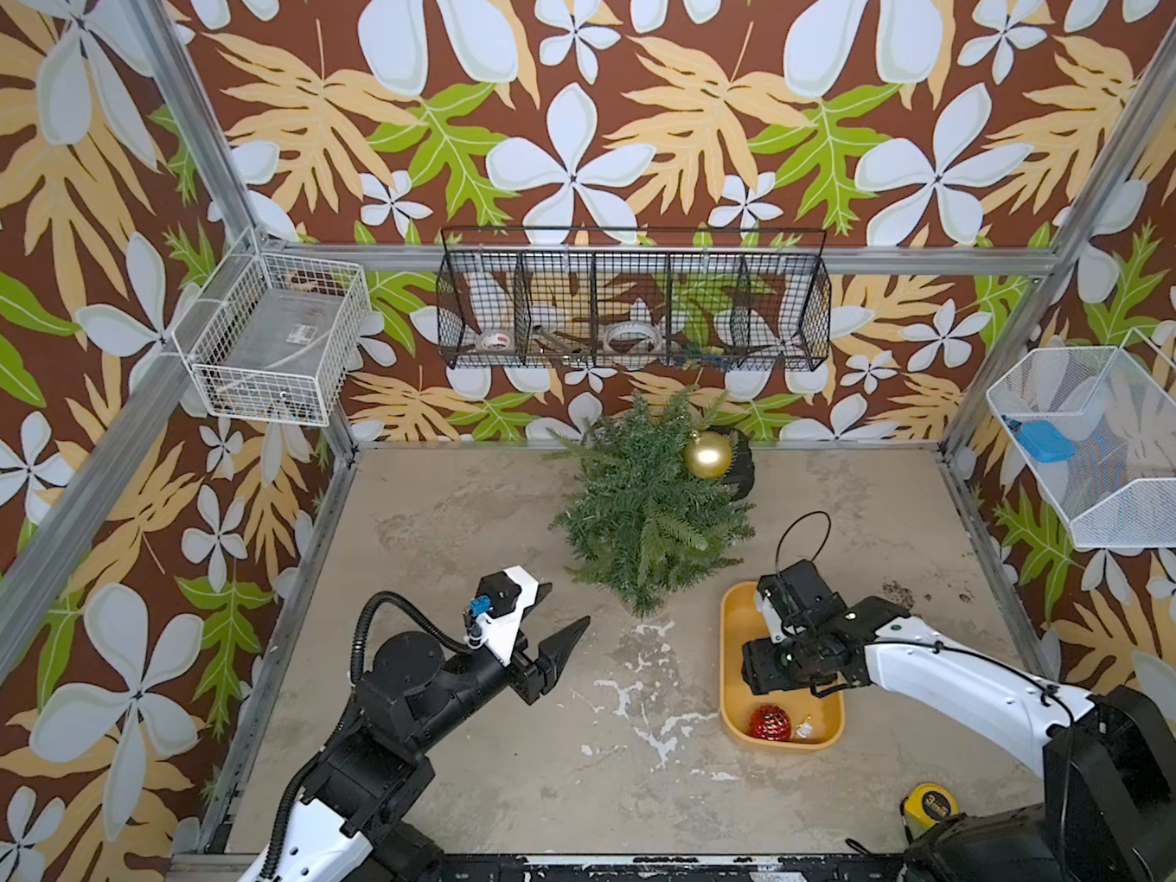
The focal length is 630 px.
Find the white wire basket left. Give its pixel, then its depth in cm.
(273, 336), 87.0 cm
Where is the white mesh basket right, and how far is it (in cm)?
(1153, 466), 79.2 cm
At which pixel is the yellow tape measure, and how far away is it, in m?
(922, 803), 0.801 m
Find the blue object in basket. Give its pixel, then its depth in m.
(1041, 437), 0.877 m
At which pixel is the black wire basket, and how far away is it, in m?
(715, 299), 0.991 m
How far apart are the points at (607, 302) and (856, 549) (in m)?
0.589
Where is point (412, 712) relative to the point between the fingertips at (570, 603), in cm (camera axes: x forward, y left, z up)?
-15.5, 12.0, -6.8
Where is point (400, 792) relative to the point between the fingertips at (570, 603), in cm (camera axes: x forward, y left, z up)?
-15.3, 13.1, -13.6
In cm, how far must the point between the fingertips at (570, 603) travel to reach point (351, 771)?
25.9
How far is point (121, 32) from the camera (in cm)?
70.9
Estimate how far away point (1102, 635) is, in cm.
87.7
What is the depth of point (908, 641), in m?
0.571
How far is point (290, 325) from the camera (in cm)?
88.4
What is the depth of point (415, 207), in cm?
90.0
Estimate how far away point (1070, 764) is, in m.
0.428
